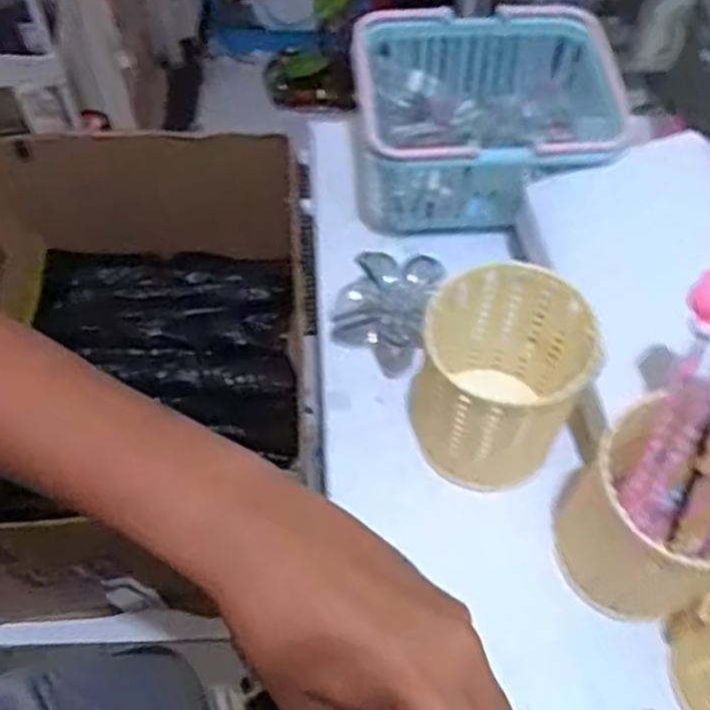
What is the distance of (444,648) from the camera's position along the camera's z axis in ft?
0.899

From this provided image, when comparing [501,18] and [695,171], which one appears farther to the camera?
[501,18]

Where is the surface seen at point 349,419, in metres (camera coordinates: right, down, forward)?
(-0.003, 0.039, 0.467)

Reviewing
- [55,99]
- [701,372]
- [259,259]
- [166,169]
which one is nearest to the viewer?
[701,372]

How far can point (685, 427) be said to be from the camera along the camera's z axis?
34.9cm

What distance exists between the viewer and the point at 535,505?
435 millimetres

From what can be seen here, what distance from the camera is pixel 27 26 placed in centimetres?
107.0

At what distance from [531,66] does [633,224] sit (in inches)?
5.38

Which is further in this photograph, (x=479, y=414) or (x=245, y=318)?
(x=245, y=318)

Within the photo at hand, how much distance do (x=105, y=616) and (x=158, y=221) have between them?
16.19 inches

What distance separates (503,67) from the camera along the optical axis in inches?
21.84

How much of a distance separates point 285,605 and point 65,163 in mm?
642

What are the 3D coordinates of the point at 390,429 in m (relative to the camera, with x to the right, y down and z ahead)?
(0.021, 0.044, 0.461)

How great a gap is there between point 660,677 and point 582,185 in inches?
11.19

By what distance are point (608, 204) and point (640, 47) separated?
1.037 meters

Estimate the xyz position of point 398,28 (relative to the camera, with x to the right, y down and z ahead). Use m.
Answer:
(0.029, -0.206, 0.526)

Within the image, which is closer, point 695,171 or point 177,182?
point 695,171

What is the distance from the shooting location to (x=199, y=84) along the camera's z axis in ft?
7.307

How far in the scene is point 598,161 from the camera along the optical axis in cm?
47.8

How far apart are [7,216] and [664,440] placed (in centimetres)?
65.1

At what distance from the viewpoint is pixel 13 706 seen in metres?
0.672

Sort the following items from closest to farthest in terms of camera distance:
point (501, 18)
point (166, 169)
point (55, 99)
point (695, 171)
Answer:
1. point (695, 171)
2. point (501, 18)
3. point (166, 169)
4. point (55, 99)

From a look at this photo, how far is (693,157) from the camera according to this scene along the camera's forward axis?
46.9 centimetres
